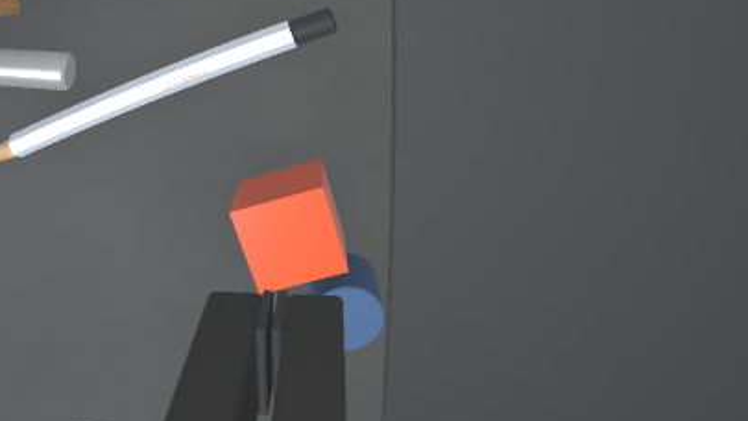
- claw alignment to the spot at pixel x=139, y=377 (meters): left 0.067, then down 0.082
- planar gripper move to the pencil seen at x=167, y=82 (meters): left 0.041, then up 0.042
- the cylinder seen at x=357, y=301 horizontal side vs hand: right
- the pencil seen at x=167, y=82 depth along approach from the jaw tips (meters): 0.075
- fingertip distance (the block seen at x=289, y=228) (meters): 0.055
- the spot at pixel x=141, y=139 up/down offset (gripper frame) (meters): up 0.021
